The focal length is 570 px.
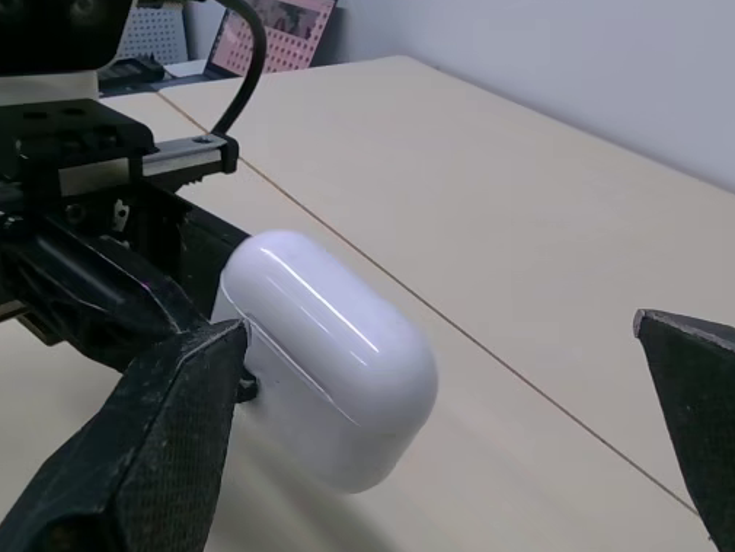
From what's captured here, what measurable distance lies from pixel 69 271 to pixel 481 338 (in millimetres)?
238

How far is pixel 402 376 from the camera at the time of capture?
0.092 m

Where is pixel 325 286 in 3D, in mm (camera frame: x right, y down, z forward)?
(-7, 2, 101)

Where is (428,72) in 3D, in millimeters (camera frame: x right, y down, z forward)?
(86, -286, 795)

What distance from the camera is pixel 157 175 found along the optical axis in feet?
0.535

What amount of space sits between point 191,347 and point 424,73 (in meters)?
0.777

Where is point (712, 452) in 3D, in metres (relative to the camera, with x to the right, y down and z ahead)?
(0.049, 0.025, 0.077)

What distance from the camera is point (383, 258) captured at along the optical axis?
1.268 feet

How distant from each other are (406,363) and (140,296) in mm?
58

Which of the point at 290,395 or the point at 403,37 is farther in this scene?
the point at 403,37

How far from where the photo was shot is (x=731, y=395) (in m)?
0.072

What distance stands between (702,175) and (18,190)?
2.128 ft

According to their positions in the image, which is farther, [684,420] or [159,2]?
[159,2]

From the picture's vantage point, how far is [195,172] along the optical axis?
0.174m

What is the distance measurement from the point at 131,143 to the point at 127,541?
11.7 cm

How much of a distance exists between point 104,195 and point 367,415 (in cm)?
10.1

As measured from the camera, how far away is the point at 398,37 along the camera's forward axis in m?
0.858

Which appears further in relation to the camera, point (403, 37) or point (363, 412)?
point (403, 37)

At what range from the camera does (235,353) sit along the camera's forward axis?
0.090 meters

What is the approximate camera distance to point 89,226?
0.152m

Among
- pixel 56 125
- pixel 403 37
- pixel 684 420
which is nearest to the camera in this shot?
pixel 684 420

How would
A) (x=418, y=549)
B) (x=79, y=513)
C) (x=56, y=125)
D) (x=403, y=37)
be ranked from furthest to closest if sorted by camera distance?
(x=403, y=37), (x=418, y=549), (x=56, y=125), (x=79, y=513)

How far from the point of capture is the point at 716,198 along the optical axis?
1.694 ft
